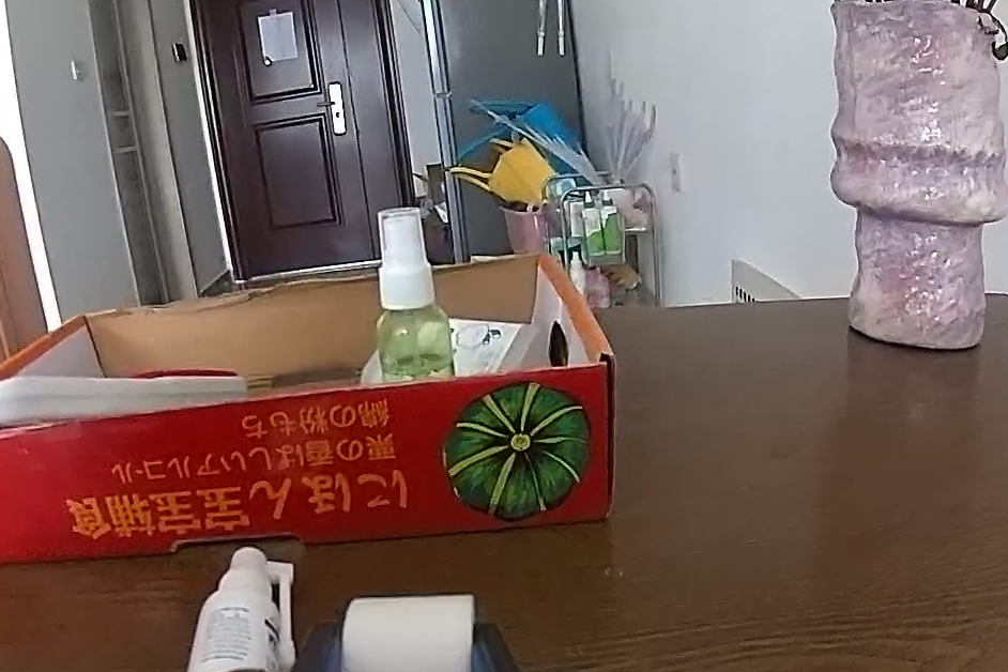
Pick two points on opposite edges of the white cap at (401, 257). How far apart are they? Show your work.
True size ~ 4.2 cm
Edges: (394, 208), (409, 309)
Apparent size = sqrt((409 - 394)**2 + (309 - 208)**2) = 102 px
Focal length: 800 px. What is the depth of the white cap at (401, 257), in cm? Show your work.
Depth = focal length * true size / apparent size = 800 * 4.2 / 102 = 32.9 cm
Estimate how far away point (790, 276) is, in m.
1.170
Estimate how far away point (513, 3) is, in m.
2.587
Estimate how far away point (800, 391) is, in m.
0.422
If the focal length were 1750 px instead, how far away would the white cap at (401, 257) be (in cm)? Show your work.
Depth = focal length * true size / apparent size = 1750 * 4.2 / 102 = 72.1 cm
